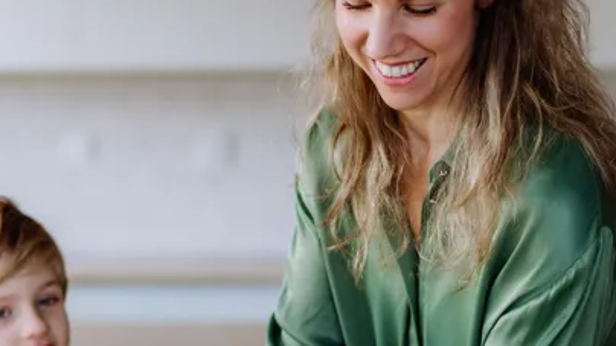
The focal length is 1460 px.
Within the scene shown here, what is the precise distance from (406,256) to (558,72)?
26 cm

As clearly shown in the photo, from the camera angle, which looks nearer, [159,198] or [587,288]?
[587,288]

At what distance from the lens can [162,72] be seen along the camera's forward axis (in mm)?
4981

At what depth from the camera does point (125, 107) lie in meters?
5.14

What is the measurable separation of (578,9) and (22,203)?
360 cm

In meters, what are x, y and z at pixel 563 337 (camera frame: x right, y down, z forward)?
(0.25, 0.16, 1.47)

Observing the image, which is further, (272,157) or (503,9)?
(272,157)

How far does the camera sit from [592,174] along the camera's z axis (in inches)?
59.9

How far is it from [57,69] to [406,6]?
11.1ft

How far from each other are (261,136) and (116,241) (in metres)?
0.63

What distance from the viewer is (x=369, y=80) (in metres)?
1.72

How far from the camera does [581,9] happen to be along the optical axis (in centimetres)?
177

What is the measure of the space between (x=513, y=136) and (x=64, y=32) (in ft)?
11.0

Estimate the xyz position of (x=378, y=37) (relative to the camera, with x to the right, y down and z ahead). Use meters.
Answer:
(0.07, -0.14, 1.49)

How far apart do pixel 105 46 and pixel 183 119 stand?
53 cm

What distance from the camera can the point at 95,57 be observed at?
473 centimetres

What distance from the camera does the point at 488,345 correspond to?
1.52 m

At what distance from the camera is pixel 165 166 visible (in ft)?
16.9

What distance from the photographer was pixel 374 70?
5.03ft

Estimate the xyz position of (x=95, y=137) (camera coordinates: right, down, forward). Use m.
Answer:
(-0.75, -0.12, 5.13)

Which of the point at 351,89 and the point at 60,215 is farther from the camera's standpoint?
the point at 60,215
